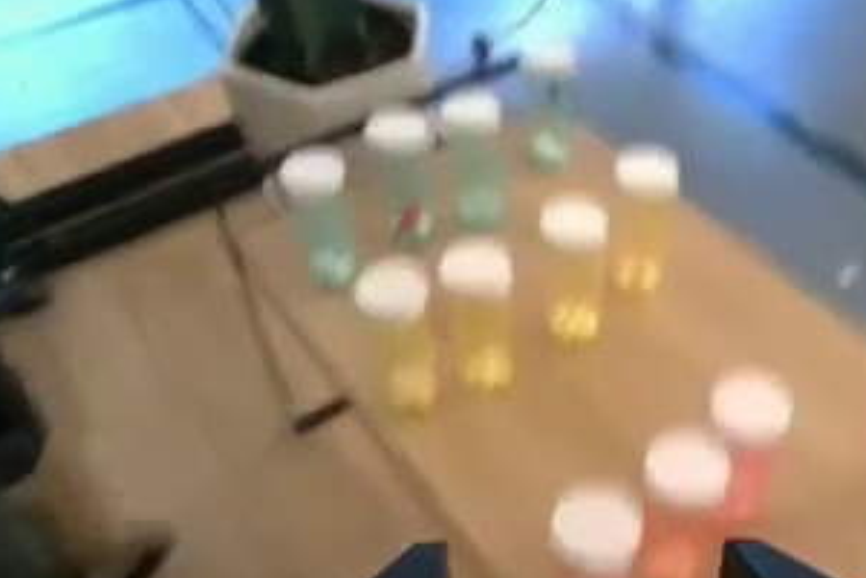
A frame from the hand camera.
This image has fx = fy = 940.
The white cap at x=598, y=512 — how wide is it in reality, in cm?
=> 2.6 centimeters.
Tell me how far into the scene the white cap at x=598, y=512 sits, measured from the camera. Report lengths in cm.
=> 27.5 centimeters.
Compute the depth of the pale blue white-capped bottle at x=310, y=174 in camera coordinates. Report lengths in cm.
=> 39.4 centimeters.
